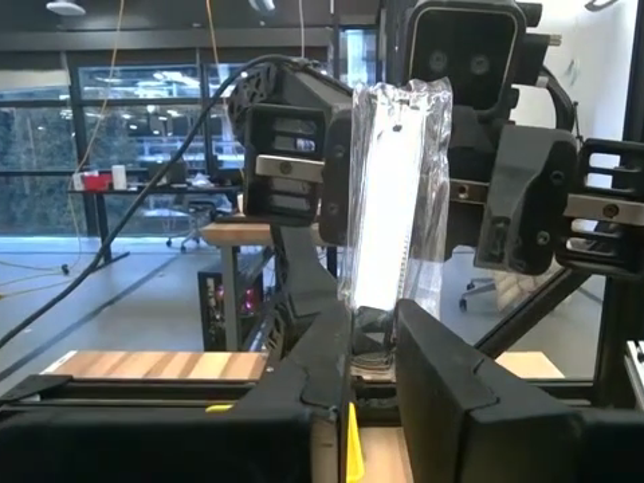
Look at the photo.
In this picture, how far from the camera is the sachet seen at column 393, row 220 in cm? Roughly is fine. ~11 centimetres.
Work out how far point column 128, row 345 is from the sachet seen at column 393, row 220. (in cm) Roughly is fine. ~279 centimetres.
Give the depth of point column 71, row 388 relative to the camera. (in cm) Roughly is fine. ~57 centimetres.
What is the depth value of point column 588, row 262 in cm? Roughly is fine. ~19 centimetres.
Q: distance between point column 71, row 388 and point column 489, row 168 in cm? Roughly is fine. ~60 centimetres.
